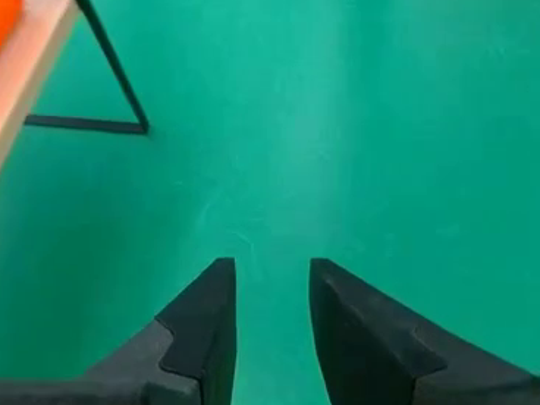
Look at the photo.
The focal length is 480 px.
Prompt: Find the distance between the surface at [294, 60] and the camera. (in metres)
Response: 0.451 m

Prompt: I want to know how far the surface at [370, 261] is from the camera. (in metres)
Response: 0.354 m

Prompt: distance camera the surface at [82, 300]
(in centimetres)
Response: 35.5 cm

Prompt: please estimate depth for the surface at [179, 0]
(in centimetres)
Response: 50.6 cm

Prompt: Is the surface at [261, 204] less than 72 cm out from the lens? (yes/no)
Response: yes

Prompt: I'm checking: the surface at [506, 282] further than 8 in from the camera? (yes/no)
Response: yes

